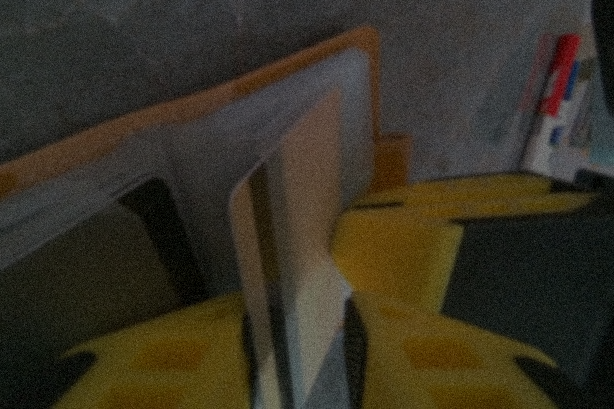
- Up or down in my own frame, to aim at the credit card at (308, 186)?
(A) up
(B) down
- (A) up
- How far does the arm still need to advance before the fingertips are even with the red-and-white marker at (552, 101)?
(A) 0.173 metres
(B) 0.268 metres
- (B) 0.268 metres
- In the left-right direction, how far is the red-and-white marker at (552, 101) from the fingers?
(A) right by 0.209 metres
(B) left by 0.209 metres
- (A) right by 0.209 metres
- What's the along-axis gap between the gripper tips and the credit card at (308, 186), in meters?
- 0.016 metres
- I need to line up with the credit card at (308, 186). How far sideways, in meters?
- right by 0.001 metres
